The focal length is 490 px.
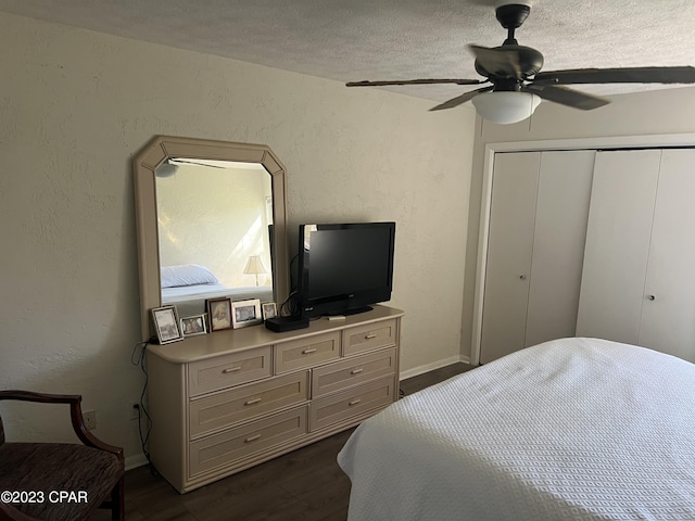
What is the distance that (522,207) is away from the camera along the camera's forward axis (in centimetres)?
424

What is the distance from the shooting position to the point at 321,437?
124 inches

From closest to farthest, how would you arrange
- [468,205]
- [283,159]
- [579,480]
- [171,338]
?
1. [579,480]
2. [171,338]
3. [283,159]
4. [468,205]

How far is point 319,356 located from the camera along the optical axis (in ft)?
10.1

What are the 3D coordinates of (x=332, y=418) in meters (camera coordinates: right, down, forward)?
(-0.10, 1.05, 3.22)

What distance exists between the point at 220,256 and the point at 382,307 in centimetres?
131

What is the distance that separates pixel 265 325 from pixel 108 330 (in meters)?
0.89

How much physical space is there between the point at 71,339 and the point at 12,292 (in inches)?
14.3

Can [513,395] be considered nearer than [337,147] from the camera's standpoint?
Yes

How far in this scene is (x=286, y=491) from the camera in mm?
2635

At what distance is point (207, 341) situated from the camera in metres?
2.75

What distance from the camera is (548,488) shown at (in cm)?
154

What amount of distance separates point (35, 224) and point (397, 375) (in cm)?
248

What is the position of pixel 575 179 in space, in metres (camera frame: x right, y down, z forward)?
(1.84, -0.65, 3.92)

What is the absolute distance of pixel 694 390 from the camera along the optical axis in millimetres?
2301

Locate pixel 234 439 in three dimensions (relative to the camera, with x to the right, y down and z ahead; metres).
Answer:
(-0.64, 1.01, 2.73)

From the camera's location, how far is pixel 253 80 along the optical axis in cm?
301

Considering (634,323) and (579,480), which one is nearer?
(579,480)

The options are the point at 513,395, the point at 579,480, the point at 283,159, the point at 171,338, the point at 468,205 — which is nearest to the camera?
the point at 579,480

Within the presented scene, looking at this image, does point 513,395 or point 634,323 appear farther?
point 634,323

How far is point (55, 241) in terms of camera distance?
2424 mm

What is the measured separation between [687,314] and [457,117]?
2.36 metres

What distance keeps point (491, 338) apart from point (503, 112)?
3079 mm
